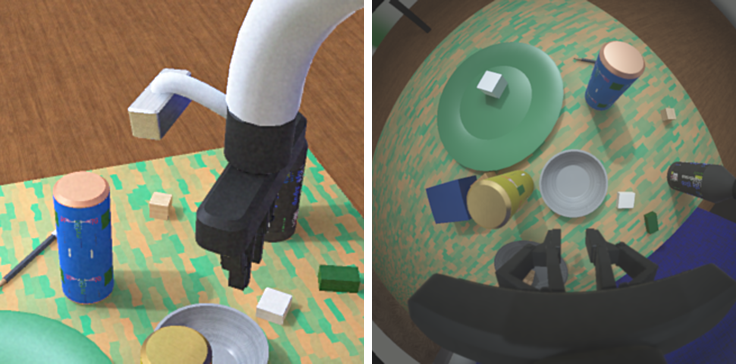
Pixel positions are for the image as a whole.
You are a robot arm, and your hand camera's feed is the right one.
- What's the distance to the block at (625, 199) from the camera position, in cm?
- 26.0 cm.
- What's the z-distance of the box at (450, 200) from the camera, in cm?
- 23.0 cm.
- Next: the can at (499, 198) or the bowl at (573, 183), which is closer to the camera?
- The can.
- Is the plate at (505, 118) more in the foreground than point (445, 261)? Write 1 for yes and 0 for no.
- 1
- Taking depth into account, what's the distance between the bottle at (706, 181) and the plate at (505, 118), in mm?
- 342 mm.
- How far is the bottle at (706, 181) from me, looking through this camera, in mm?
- 155 mm.
